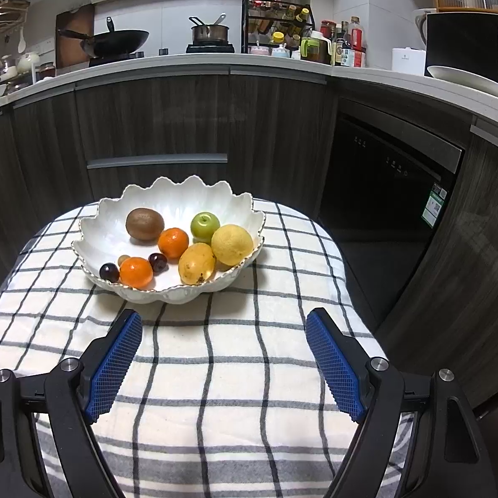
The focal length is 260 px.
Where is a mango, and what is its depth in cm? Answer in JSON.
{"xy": [196, 263], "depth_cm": 33.2}
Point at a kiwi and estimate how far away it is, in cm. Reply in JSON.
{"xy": [144, 225], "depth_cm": 39.7}
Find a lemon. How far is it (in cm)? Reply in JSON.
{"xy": [232, 244], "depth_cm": 32.8}
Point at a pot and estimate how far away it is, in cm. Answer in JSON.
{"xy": [209, 32], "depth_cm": 83.1}
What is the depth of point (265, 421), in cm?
20.6
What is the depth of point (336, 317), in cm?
30.8
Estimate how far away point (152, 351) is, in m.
0.271
